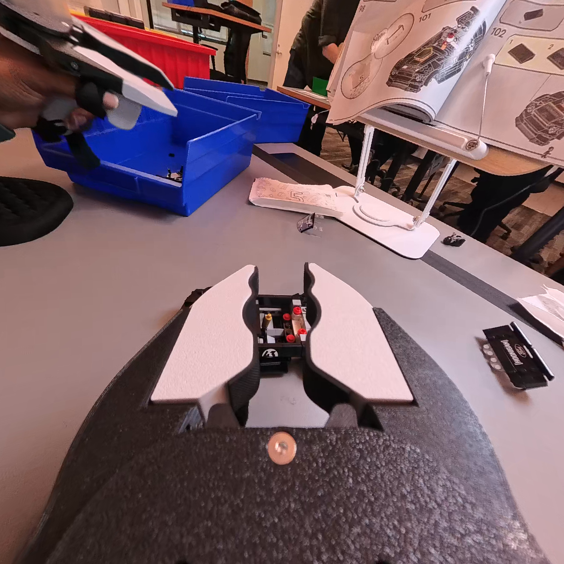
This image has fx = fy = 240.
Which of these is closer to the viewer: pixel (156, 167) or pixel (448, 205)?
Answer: pixel (156, 167)
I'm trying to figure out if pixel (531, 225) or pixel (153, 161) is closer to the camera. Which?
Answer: pixel (153, 161)
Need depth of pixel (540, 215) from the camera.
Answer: 3.07 metres
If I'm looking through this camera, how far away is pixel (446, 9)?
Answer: 0.25 metres
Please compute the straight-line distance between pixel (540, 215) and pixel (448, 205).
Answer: 1.54 metres
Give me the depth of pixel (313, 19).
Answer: 1.91 metres
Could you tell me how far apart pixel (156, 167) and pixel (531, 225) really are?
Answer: 3.87 metres
